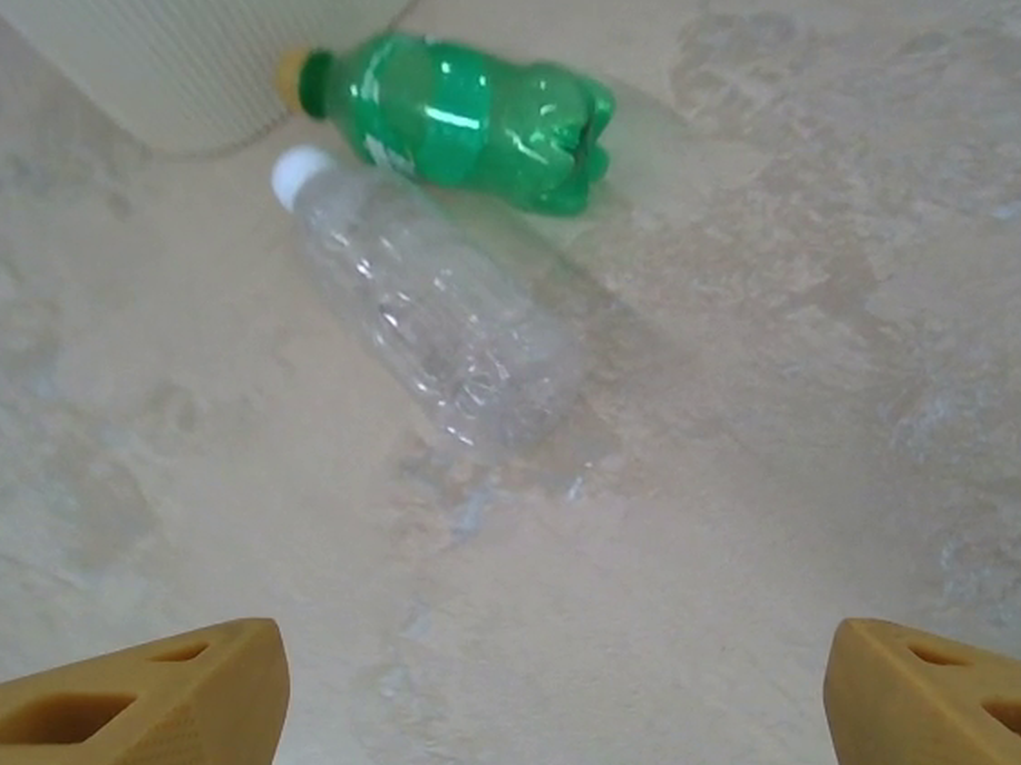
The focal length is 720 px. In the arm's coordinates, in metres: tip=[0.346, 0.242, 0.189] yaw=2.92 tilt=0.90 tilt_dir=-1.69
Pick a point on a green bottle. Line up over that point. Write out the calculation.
Green bottle: at (468, 136)
Spot straight below the gripper: (618, 692)
Gap right in the image ≈ -0.053 m
Gap up in the image ≈ 0.214 m
Image right, in the arm's axes = (cos(yaw), sin(yaw)) = (cos(2.92), sin(2.92)) = (-0.976, 0.220)
Image up, in the arm's axes = (-sin(yaw), cos(yaw)) = (-0.220, -0.976)
Move = gap right · image right + gap up · image up = -0.053 · (-0.976, 0.220) + 0.214 · (-0.220, -0.976) = (0.005, -0.221) m
Target = tip + move = (0.346, 0.242) + (0.005, -0.221) = (0.351, 0.021) m
Distance to move = √(0.005² + (-0.221)²) = 0.221 m
Lined up before moving (within 0.02 m)? 0.221 ≥ 0.02, so no
